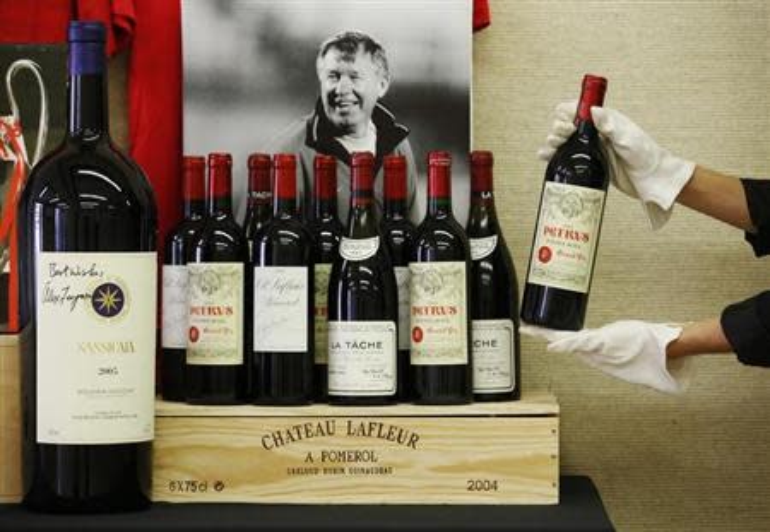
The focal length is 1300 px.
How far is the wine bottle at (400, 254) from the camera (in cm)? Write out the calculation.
Edge pixels: (398, 155), (398, 398)
Physical size: about 34.3 cm
Size in the image = 398 - 155 = 243 px
Depth = focal length * physical size / size in the image = 1300 * 34.3 / 243 = 183.5 cm
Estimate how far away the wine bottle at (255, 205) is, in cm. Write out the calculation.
Edge pixels: (257, 152), (250, 247)
Physical size: about 13.8 cm
Size in the image = sqrt((257 - 250)^2 + (247 - 152)^2) = 95 px
Depth = focal length * physical size / size in the image = 1300 * 13.8 / 95 = 188.8 cm
